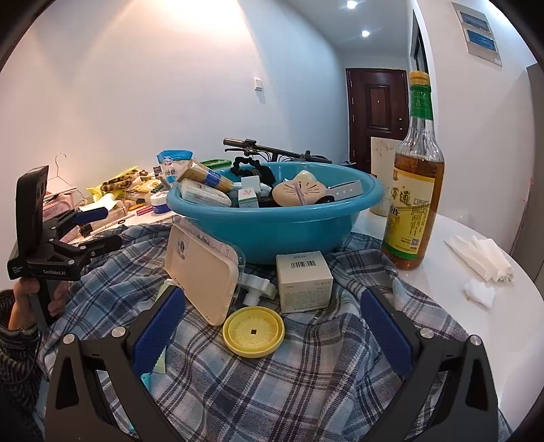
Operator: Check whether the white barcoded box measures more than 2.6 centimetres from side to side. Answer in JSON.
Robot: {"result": true}
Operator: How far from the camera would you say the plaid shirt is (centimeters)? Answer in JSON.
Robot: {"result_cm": 13.7}
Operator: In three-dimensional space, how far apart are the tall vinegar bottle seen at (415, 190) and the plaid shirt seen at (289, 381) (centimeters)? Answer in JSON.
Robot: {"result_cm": 23.7}
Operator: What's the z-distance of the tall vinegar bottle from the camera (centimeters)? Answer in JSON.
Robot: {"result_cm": 20.0}
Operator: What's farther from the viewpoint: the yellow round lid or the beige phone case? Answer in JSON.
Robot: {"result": "beige phone case"}
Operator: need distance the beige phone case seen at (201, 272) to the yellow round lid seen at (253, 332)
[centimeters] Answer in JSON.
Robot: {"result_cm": 8.7}
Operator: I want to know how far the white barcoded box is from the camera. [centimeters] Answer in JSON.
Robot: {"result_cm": 19.0}
